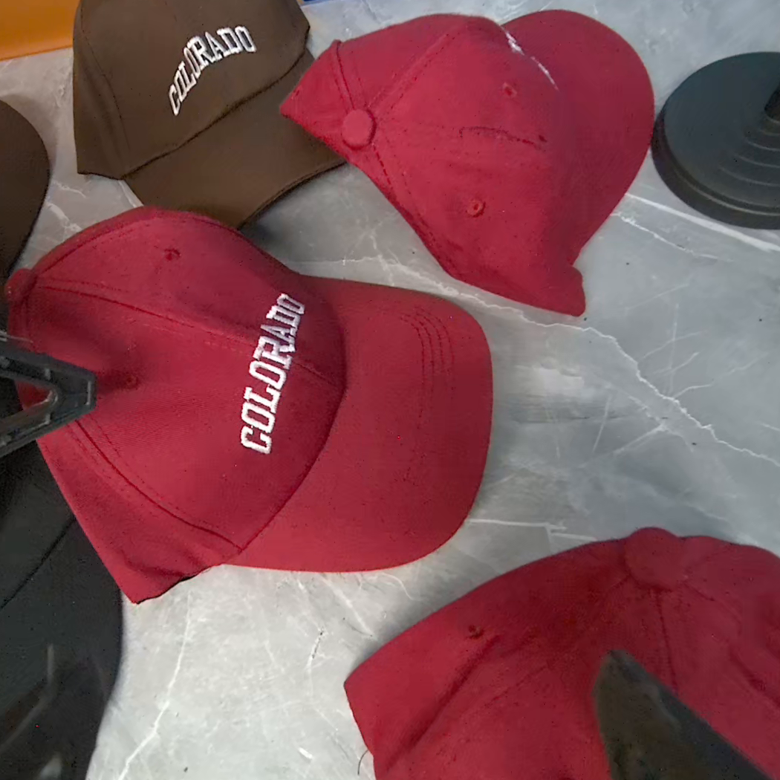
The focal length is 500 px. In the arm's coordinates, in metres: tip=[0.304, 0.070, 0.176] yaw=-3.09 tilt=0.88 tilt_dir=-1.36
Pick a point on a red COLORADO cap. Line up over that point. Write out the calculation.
Red COLORADO cap: at (473, 709)
Spot straight below the gripper: (404, 649)
Offset right in the image ≈ 0.026 m
Offset up in the image ≈ -0.015 m
Image right, in the arm's axes = (cos(yaw), sin(yaw)) = (cos(-3.09), sin(-3.09)) = (-0.999, -0.052)
Image up, in the arm's axes = (-sin(yaw), cos(yaw)) = (0.052, -0.999)
Move = offset right * image right + offset up * image up = 0.026 * (-0.999, -0.052) + (-0.015) * (0.052, -0.999) = (-0.027, 0.014) m
Goal = tip + move = (0.304, 0.070) + (-0.027, 0.014) = (0.277, 0.084) m
Distance to move = sqrt((-0.027)^2 + 0.014^2) = 0.030 m
Lined up before moving (within 0.02 m)? 0.030 >= 0.02, so no
